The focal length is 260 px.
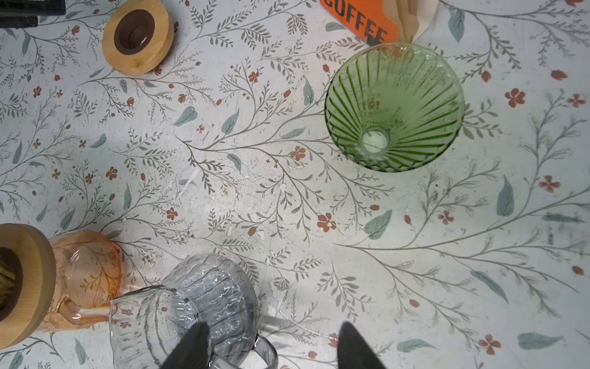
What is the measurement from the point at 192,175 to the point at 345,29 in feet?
0.78

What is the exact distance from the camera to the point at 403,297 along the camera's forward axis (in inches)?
9.72

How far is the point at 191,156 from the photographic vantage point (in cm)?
30.4

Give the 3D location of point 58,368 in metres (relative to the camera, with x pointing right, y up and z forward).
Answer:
(-0.284, -0.208, 0.283)

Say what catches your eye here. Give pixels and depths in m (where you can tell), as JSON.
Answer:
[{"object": "grey glass pitcher", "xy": [192, 315]}, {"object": "green glass dripper", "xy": [393, 104]}, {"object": "wooden collar", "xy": [26, 287], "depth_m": 0.196}]

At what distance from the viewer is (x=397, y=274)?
251 mm

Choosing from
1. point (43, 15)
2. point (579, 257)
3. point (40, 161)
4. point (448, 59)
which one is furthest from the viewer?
point (40, 161)

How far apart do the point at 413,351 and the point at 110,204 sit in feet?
1.20

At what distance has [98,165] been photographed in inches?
12.69

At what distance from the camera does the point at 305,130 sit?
0.29 meters

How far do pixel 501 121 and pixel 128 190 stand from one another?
0.41 meters

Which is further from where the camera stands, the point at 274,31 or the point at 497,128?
the point at 274,31

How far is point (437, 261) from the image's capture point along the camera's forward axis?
0.25 metres

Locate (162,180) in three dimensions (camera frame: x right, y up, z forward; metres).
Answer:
(-0.164, 0.005, 0.304)

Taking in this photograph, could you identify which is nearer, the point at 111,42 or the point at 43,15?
the point at 43,15

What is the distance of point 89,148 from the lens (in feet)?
1.08

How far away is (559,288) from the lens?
0.23 metres

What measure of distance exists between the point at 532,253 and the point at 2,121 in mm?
682
